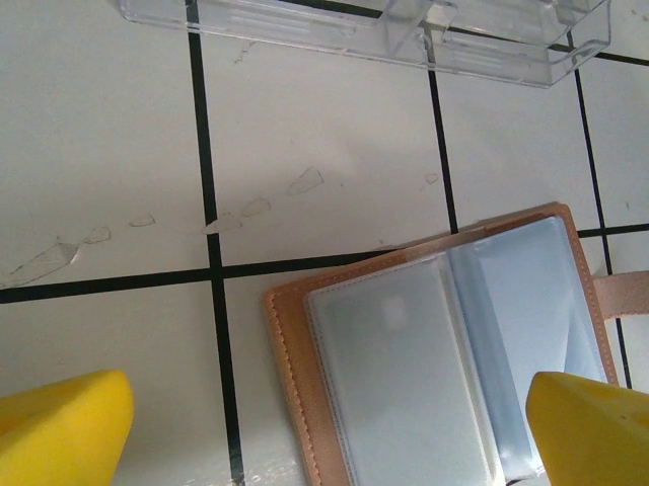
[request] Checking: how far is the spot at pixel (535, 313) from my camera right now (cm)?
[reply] Approx. 17.2 cm
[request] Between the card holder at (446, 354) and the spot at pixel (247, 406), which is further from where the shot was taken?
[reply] The card holder at (446, 354)
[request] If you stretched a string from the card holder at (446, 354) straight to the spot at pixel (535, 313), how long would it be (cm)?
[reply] Approx. 5.0 cm
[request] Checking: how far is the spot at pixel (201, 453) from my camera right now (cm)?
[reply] Approx. 12.2 cm
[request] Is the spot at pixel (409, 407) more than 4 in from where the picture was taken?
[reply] Yes
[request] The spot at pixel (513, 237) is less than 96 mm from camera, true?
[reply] No
